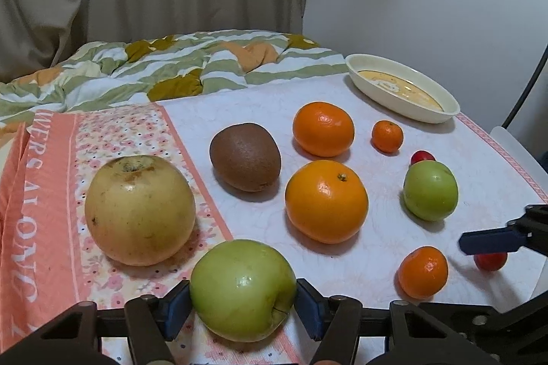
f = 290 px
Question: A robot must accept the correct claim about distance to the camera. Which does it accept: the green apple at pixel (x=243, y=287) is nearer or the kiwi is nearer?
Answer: the green apple is nearer

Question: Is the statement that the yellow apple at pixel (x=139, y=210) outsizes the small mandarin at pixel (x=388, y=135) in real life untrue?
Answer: no

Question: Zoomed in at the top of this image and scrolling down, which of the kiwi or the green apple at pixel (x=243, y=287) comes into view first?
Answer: the kiwi

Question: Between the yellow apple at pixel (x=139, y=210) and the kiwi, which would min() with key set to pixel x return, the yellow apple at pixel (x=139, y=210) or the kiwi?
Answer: the yellow apple

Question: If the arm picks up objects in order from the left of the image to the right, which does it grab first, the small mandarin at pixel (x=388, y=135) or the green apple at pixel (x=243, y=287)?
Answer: the green apple

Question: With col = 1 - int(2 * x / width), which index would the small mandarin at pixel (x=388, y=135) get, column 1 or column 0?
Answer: column 0

